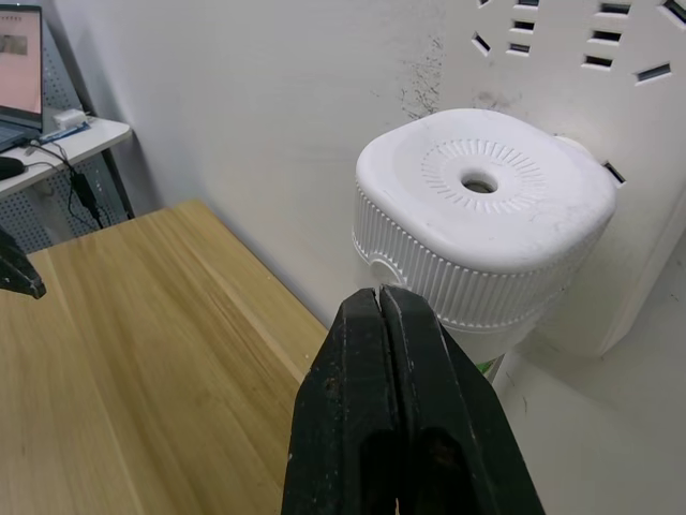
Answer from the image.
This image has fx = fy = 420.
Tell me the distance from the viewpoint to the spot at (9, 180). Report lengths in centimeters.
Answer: Roughly 75.6 cm.
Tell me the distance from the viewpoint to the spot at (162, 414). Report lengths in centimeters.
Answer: Roughly 35.7 cm.
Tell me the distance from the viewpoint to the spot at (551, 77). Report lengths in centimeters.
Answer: Roughly 12.5 cm.
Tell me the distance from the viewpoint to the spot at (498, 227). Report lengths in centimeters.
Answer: Roughly 8.9 cm.
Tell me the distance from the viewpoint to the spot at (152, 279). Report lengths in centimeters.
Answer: Roughly 49.8 cm.
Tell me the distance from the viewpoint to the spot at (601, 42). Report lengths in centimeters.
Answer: Roughly 11.2 cm.
